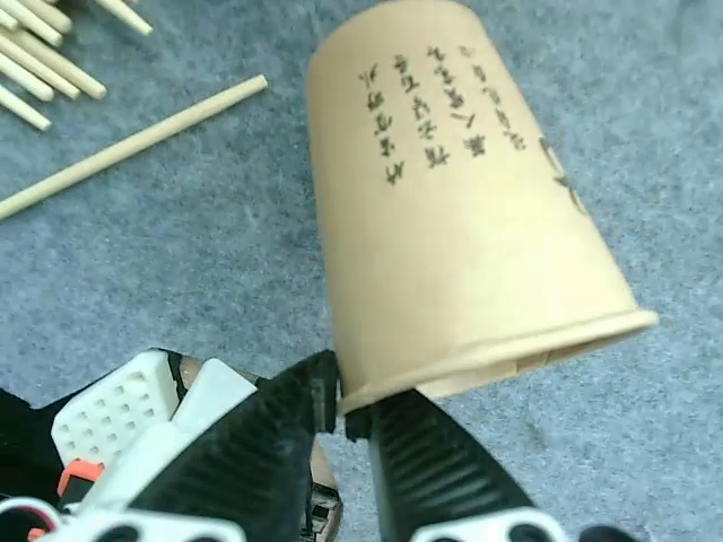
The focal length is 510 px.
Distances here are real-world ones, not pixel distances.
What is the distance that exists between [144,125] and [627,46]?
18.0 centimetres

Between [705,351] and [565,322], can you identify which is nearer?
[565,322]

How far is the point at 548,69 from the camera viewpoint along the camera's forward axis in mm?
187

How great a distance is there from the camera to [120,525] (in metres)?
0.070

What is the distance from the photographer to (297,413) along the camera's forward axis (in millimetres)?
105

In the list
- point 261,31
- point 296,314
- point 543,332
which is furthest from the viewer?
point 296,314

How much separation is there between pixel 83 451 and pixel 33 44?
0.163 m

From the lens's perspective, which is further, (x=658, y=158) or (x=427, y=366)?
(x=658, y=158)

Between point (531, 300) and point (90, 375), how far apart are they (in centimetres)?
20.3

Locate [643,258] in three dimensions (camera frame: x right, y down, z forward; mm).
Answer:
(113, -6, 214)

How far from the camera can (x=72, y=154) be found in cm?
19.3

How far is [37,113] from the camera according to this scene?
0.182 meters

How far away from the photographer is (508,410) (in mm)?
239

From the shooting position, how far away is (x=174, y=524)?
2.81 inches

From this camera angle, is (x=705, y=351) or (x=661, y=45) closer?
(x=661, y=45)

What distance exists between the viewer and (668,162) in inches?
7.90

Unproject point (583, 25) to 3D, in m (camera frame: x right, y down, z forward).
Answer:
(0.075, -0.088, 0.183)

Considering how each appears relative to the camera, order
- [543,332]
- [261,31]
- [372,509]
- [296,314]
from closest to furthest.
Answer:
[543,332] < [261,31] < [296,314] < [372,509]

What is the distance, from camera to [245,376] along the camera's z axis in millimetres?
226

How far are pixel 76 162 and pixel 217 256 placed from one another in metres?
0.062

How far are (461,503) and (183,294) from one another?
16.4cm

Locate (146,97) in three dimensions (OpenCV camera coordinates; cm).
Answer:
(-8.3, -6.4, 18.7)

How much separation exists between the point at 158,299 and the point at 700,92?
229 millimetres
